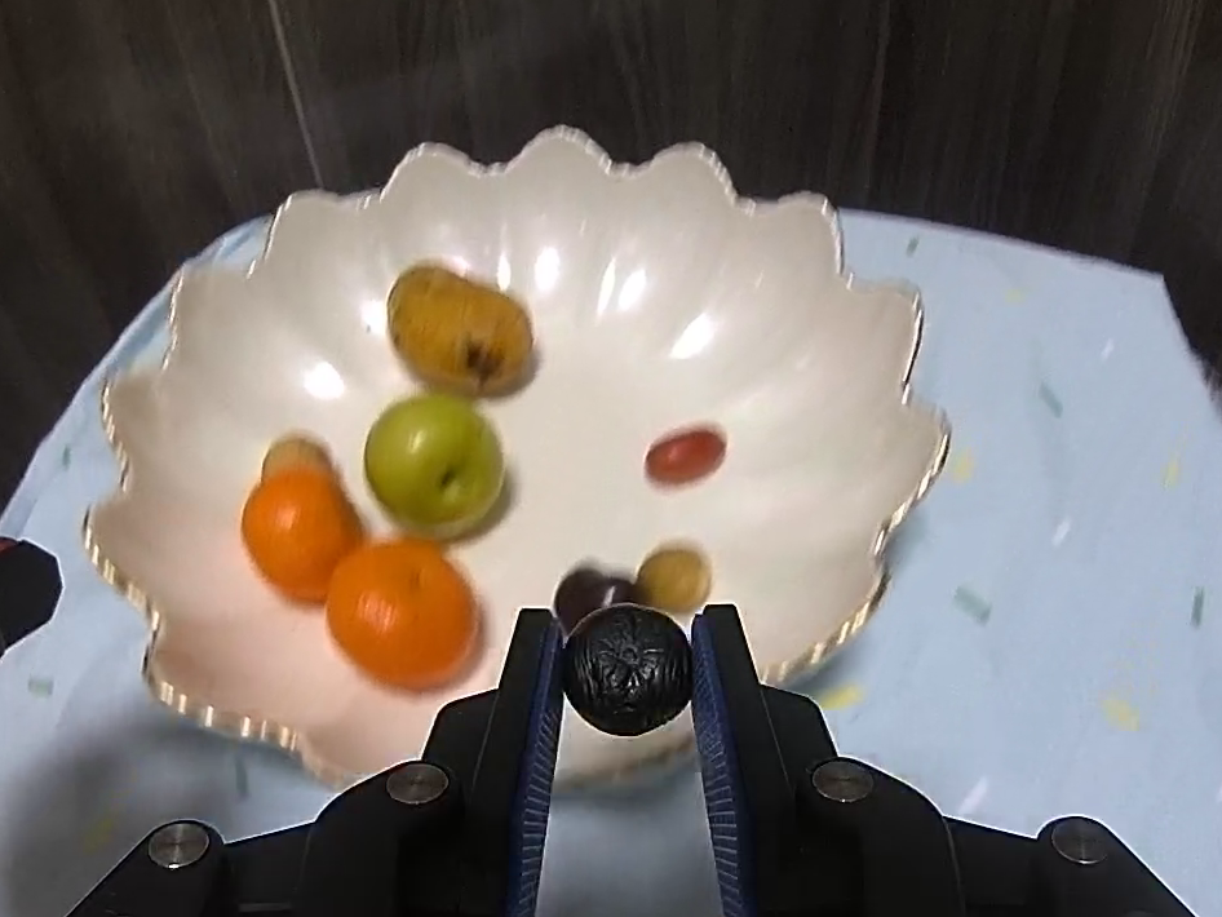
Prompt: Measure the width of the green apple at (435, 461) from the image. Use mm. Tell me briefly.
Response: roughly 43 millimeters

Prompt: Out of the white scalloped bowl at (680, 305) and the small dark round fruit at (629, 654), which one is the farther away? Answer in a sentence.
Response: That's the white scalloped bowl.

Prompt: Compute the depth of the green apple at (435, 461) in camera coordinates. Use mm. Answer in a sentence.
Response: It's 248 millimeters away.

